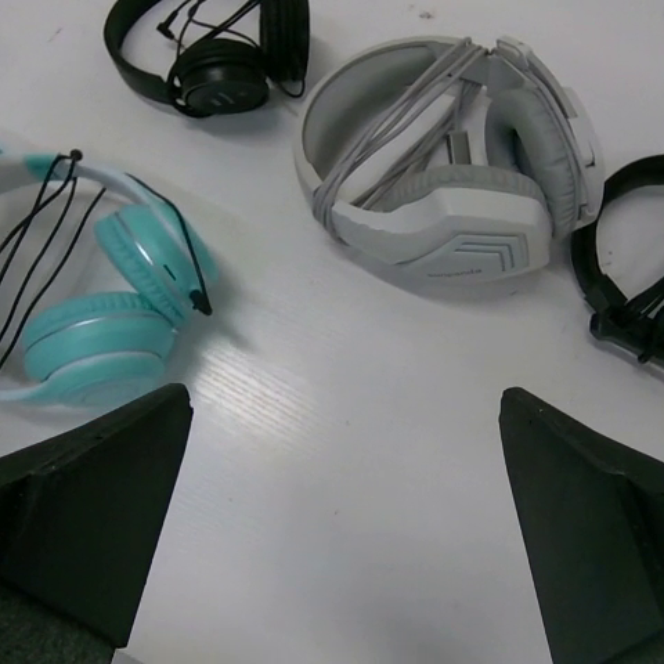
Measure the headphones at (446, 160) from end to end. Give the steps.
True size ≈ 20.4 cm
Opposite edges: (295, 160), (602, 160)
Apparent size = 602 - 295 = 307 px
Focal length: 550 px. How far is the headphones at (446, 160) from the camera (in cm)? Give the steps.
Depth = focal length * true size / apparent size = 550 * 20.4 / 307 = 36.5 cm
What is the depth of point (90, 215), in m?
0.414
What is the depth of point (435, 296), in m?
0.415
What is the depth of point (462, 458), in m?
0.384
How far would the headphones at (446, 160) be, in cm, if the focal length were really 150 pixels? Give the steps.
Depth = focal length * true size / apparent size = 150 * 20.4 / 307 = 10.0 cm
